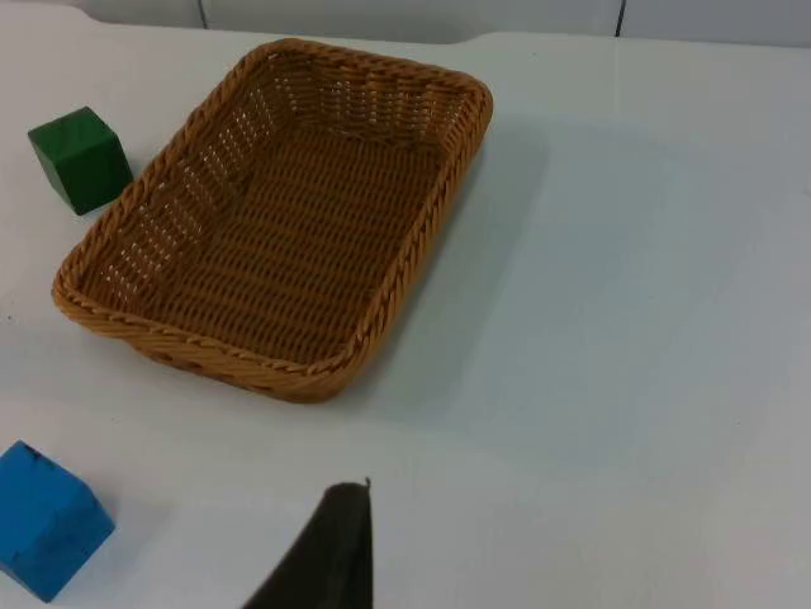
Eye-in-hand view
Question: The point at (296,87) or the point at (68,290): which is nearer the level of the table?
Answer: Of the point at (296,87) and the point at (68,290), the point at (296,87) is lower.

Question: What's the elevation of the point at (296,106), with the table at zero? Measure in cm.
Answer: Relative to the table, the height of the point at (296,106) is 2.8 centimeters.

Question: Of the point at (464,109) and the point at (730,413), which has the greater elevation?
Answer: The one that's higher is the point at (464,109).

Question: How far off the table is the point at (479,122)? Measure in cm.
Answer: The point at (479,122) is 6.6 centimeters above the table.

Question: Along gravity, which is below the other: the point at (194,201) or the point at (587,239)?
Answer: Of the point at (194,201) and the point at (587,239), the point at (587,239) is lower.

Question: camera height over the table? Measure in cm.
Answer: The lens's height over the table is 38.7 centimeters.

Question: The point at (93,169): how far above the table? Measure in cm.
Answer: Relative to the table, the height of the point at (93,169) is 3.3 centimeters.

